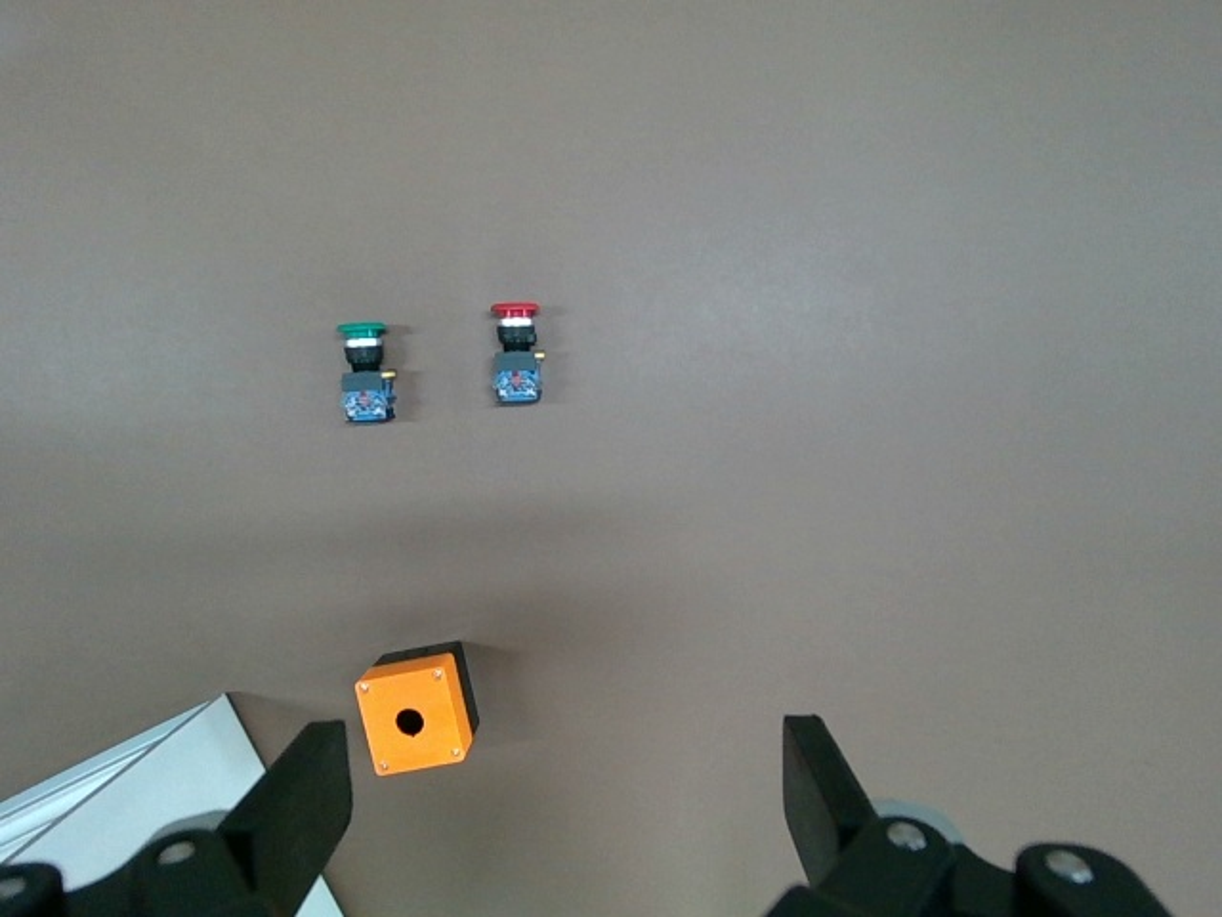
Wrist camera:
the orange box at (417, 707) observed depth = 23 inches
